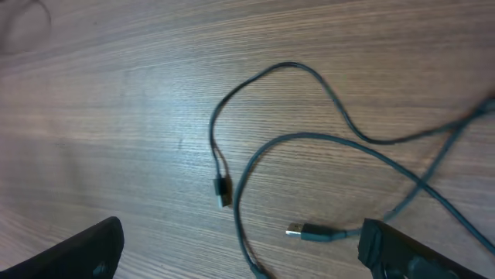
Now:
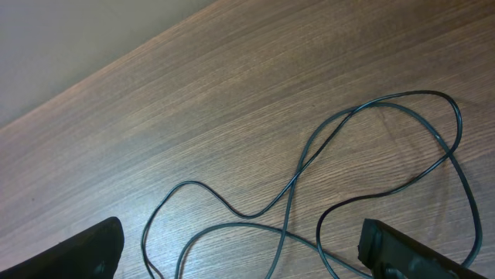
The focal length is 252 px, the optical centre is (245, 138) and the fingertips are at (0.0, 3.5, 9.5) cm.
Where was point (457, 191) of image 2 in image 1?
out of view
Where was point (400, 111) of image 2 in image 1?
out of view
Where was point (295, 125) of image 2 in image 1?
out of view
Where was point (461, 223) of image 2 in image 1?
out of view
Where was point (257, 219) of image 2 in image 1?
[382, 148]
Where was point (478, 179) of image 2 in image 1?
out of view
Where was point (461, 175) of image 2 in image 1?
out of view
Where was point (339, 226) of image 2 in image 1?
out of view
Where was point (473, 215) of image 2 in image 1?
out of view
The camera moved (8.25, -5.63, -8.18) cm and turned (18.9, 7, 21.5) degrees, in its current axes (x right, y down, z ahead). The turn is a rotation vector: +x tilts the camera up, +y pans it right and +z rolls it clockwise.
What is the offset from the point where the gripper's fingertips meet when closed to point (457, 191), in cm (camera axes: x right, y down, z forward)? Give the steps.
In image 1: out of view, so can't triangulate
Estimated depth ≈ 24.0 cm
Right of the camera ≈ 20.5 cm
Down from the camera ≈ 5.0 cm
From the fingertips = (right, down, depth) − fingertips = (20.5, 5.0, 24.0) − (0.0, 3.5, 9.5) = (20.5, 1.5, 14.5) cm
If I closed now, would that point be between the fingertips? no
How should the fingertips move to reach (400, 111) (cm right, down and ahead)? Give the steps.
In image 1: out of view, so can't triangulate
Estimated depth ≈ 27.9 cm
Right of the camera ≈ 17.4 cm
Down from the camera ≈ -3.1 cm
From the fingertips = (right, down, depth) − fingertips = (17.4, -3.1, 27.9) − (0.0, 3.5, 9.5) = (17.4, -6.6, 18.4) cm
If I closed now, would that point be between the fingertips? no
